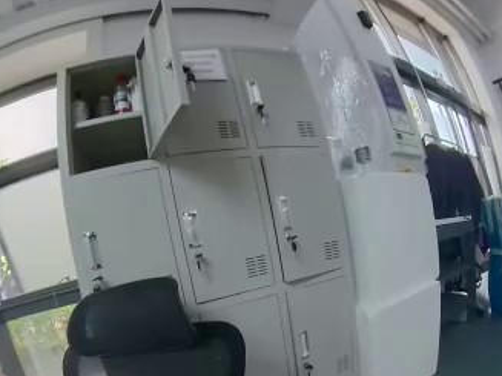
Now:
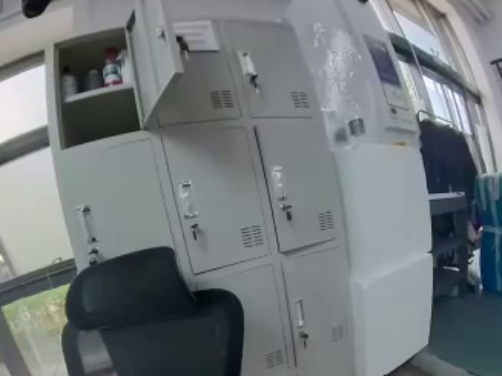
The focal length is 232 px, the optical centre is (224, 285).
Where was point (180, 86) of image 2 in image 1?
[187, 117]
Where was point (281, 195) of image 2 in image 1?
[287, 225]
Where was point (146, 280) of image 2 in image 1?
[148, 310]
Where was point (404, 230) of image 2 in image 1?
[411, 258]
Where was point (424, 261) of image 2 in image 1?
[432, 288]
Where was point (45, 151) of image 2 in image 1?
[55, 173]
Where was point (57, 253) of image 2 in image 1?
[64, 273]
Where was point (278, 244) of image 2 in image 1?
[283, 274]
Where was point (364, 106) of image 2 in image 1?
[370, 133]
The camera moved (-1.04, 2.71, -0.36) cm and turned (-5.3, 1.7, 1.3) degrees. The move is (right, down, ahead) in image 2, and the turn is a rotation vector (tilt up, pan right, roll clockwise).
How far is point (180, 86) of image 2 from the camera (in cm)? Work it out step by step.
In image 1: (187, 117)
Lens distortion: too large to triangulate
Estimated depth ≈ 59.6 cm
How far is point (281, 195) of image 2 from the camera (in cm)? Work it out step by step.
In image 1: (287, 225)
Lens distortion: small
With the camera's turn undone = (287, 225) rotated by (5.3, -1.7, -1.3) degrees = (280, 201)
Parallax in y = 201 − 195 = 6 px, too small to triangulate
Estimated depth ≈ 73.7 cm
